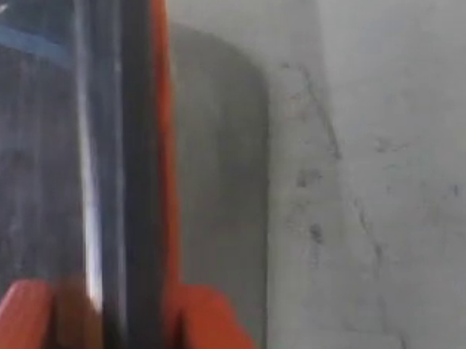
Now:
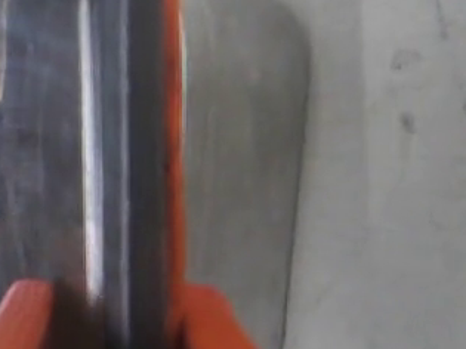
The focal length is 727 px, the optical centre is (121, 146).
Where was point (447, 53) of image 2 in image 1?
[343, 172]
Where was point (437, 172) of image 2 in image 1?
[344, 278]
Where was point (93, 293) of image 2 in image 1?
moved
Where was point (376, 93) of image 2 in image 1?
[288, 207]
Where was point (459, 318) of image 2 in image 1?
out of view
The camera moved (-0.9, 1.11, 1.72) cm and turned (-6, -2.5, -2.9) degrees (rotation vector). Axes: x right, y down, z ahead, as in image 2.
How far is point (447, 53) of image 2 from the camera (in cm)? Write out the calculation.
Match in image 1: (343, 172)
Lens distortion: small
Without the rotation = (343, 172) rotated by (6, 2.5, 2.9) degrees = (379, 108)
Disparity in x = 379 - 447 = -68 px
Pixels from centre = 379 - 121 = 258 px
Depth = (focal length × move right - pixels from centre × move ahead) / disparity = (727 × (-0.9) - 258 × 1.72) / (-68) = (-654.3 - 443.76) / (-68) = -1098.06 / (-68) = 16.1 cm
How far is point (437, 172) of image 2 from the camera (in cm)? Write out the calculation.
Match in image 1: (344, 278)
Lens distortion: small
Without the rotation = (344, 278) rotated by (6, 2.5, 2.9) degrees = (371, 214)
Disparity in x = 371 - 437 = -66 px
Pixels from centre = 371 - 121 = 250 px
Depth = (focal length × move right - pixels from centre × move ahead) / disparity = (727 × (-0.9) - 250 × 1.72) / (-66) = (-654.3 - 430) / (-66) = -1084.3 / (-66) = 16.4 cm
